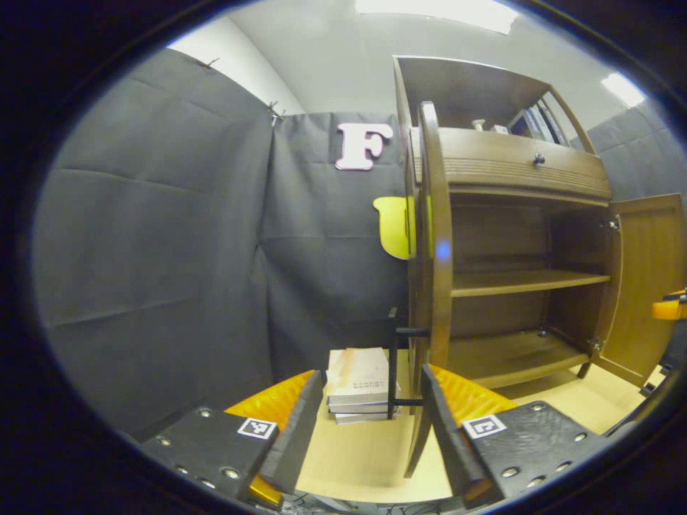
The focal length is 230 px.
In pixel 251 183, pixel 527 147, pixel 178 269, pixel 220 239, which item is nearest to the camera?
pixel 527 147

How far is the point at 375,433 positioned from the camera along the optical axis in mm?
404

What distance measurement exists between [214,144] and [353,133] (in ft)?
2.26

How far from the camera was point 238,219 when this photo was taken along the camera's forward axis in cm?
86.8

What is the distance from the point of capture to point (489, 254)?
652 mm

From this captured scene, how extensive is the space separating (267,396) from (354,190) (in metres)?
1.01

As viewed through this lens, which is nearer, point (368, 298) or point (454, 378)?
point (454, 378)

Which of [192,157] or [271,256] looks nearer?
[192,157]

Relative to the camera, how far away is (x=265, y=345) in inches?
36.55

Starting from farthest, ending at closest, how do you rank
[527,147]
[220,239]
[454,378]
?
[220,239]
[527,147]
[454,378]

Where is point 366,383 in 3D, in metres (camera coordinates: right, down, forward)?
(0.054, 0.387, 0.533)

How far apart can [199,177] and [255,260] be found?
1.545 ft

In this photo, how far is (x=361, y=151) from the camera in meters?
1.02

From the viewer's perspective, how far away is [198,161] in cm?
65.7

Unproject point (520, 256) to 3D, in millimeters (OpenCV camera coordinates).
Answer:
(621, -8, 631)

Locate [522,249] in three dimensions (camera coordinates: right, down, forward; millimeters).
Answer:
(627, -35, 630)

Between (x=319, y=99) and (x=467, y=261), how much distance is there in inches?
91.77

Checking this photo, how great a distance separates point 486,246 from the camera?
65.3 cm

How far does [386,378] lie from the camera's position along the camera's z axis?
0.55 metres

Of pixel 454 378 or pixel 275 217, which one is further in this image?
pixel 275 217

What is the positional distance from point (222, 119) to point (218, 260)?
0.70 metres

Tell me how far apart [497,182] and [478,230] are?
0.37 metres

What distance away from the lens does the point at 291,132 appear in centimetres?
102.9
